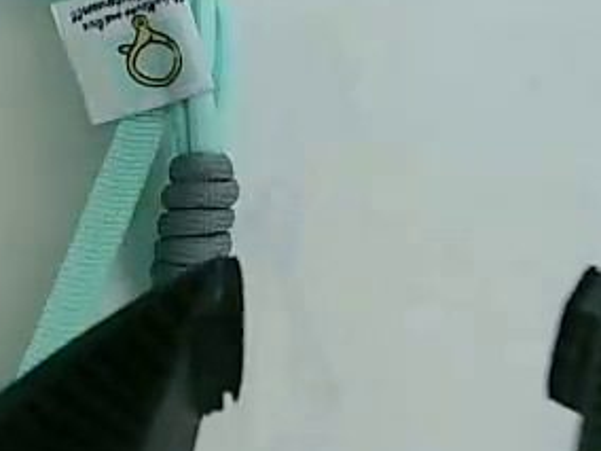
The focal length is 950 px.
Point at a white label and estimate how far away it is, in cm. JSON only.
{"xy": [132, 37], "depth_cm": 21.9}
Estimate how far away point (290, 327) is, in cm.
23.4
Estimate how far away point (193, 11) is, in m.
0.226
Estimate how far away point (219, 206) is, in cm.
21.1
